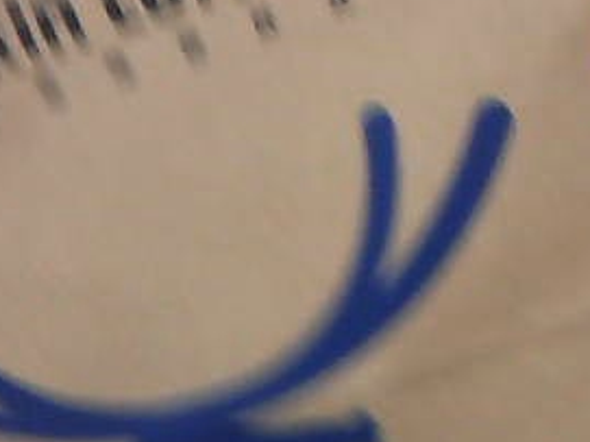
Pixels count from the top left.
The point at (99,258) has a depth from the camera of 24.5 cm.
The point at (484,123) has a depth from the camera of 22.5 cm.
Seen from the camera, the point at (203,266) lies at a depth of 24.2 cm.
